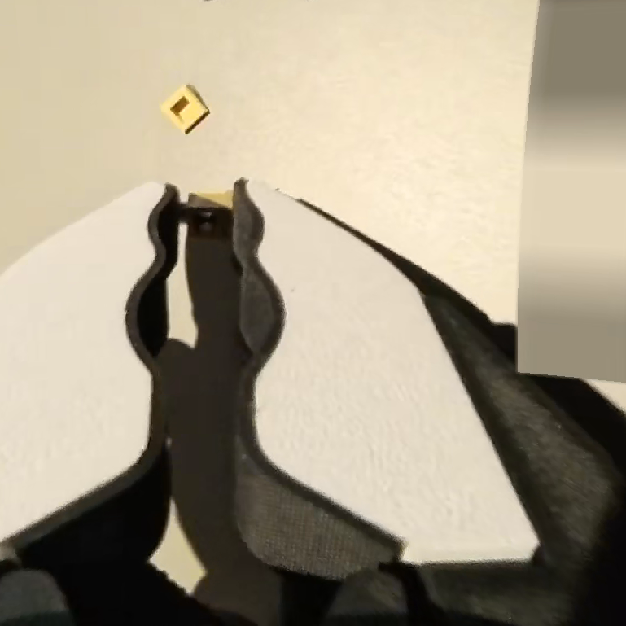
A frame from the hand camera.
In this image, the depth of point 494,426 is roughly 81 mm.
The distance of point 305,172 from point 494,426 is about 77 mm.
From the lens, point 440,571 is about 67 mm away.
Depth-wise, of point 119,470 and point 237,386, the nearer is point 119,470.
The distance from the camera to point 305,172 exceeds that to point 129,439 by 68 mm.
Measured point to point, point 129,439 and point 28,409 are 13 mm apart.
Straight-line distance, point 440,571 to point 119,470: 33 mm.
